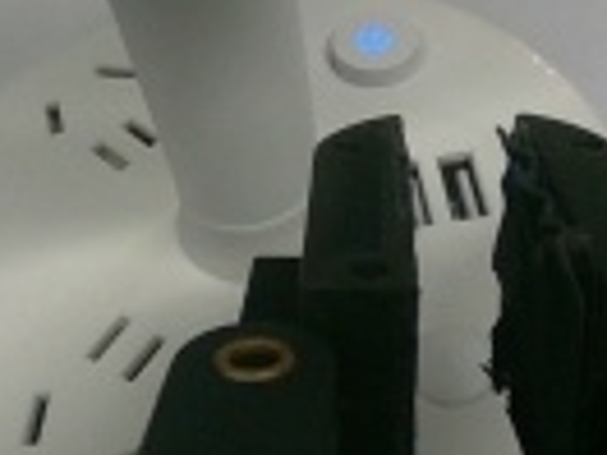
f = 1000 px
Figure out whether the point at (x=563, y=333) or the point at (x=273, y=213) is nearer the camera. the point at (x=563, y=333)
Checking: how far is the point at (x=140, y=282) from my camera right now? 0.148 metres
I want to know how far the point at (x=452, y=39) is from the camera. 0.173 metres
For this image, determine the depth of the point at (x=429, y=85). 0.168 metres
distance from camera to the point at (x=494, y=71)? 0.168 metres
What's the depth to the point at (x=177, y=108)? 0.124 metres
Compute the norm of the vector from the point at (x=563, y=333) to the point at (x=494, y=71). 0.094 metres
